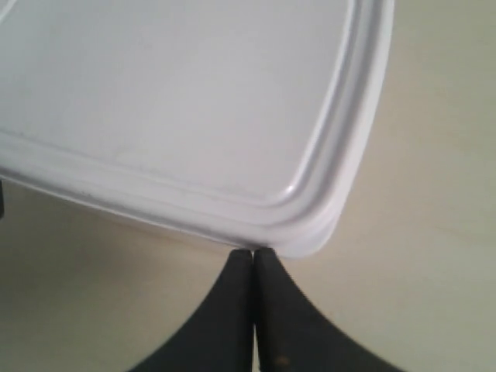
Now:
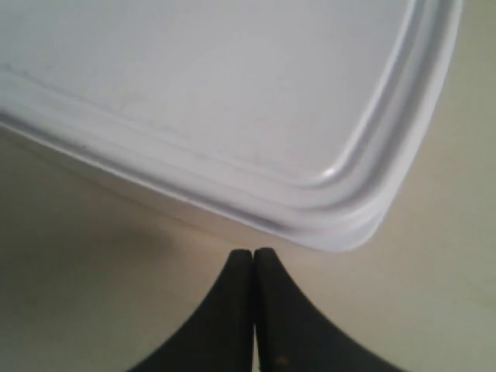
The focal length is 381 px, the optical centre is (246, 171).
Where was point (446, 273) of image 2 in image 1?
[433, 133]
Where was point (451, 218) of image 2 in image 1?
[435, 95]
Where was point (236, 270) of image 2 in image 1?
on the gripper
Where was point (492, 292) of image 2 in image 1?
[472, 141]
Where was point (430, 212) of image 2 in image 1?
[418, 93]
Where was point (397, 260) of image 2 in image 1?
[395, 130]
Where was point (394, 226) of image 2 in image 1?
[390, 107]
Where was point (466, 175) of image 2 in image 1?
[444, 63]
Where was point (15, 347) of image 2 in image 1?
[113, 228]
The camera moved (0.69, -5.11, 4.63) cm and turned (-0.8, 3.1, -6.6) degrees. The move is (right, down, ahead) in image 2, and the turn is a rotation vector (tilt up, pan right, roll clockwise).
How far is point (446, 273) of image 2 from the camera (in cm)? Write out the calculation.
Match in image 1: (433, 133)
Lens distortion: small
Corrected for the turn = (433, 133) rotated by (0.8, -3.1, 6.6) degrees = (412, 149)
Disparity in y = 149 - 273 = -124 px
Pixels from centre = 149 - 171 = -22 px
Depth = (focal length * move down - pixels from centre * move ahead) / disparity = (381 * (-5.11) - (-22) * 4.63) / (-124) = (-1946.91 - (-101.86)) / (-124) = -1845.05 / (-124) = 14.9 cm
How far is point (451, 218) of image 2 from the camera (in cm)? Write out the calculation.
Match in image 1: (435, 95)
Lens distortion: small
Corrected for the turn = (435, 95) rotated by (0.8, -3.1, 6.6) degrees = (418, 112)
Disparity in y = 112 - 218 = -106 px
Pixels from centre = 112 - 171 = -59 px
Depth = (focal length * move down - pixels from centre * move ahead) / disparity = (381 * (-5.11) - (-59) * 4.63) / (-106) = (-1946.91 - (-273.17)) / (-106) = -1673.74 / (-106) = 15.8 cm
